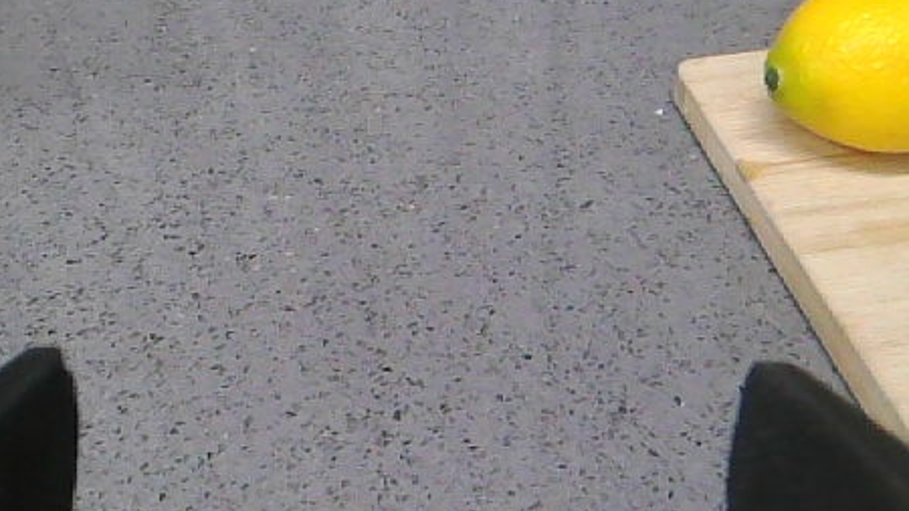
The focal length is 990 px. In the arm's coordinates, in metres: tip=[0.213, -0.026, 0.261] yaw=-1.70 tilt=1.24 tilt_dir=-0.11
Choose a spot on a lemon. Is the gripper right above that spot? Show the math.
Lemon: at (897, 55)
Where the gripper would land: below the picture
Gap right in the picture ≈ 0.156 m
Gap up in the picture ≈ 0.198 m
Picture right, in the arm's axes = (cos(yaw), sin(yaw)) = (cos(-1.70), sin(-1.70)) = (-0.129, -0.992)
Picture up, in the arm's axes = (-sin(yaw), cos(yaw)) = (0.992, -0.129)
Move = gap right × picture right + gap up × picture up = 0.156 × (-0.129, -0.992) + 0.198 × (0.992, -0.129) = (0.176, -0.180) m
Target = tip + move = (0.213, -0.026) + (0.176, -0.180) = (0.389, -0.206) m
Distance to move = √(0.176² + (-0.180)²) = 0.252 m
Lined up (within 0.02 m)? 0.252 ≥ 0.02, so no
